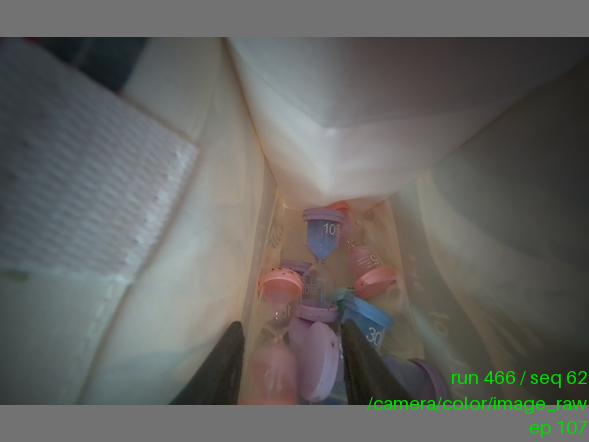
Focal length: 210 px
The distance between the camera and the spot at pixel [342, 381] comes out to 118 millimeters.
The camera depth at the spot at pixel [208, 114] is 65 millimeters.
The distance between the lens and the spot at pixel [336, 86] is 62 millimeters.
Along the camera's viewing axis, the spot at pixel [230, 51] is 64 millimeters out.
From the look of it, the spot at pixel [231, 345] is 78 millimeters from the camera.
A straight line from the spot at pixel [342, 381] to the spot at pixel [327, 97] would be 135 millimeters long.
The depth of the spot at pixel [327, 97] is 66 millimeters.
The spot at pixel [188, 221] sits 71 millimeters from the camera.
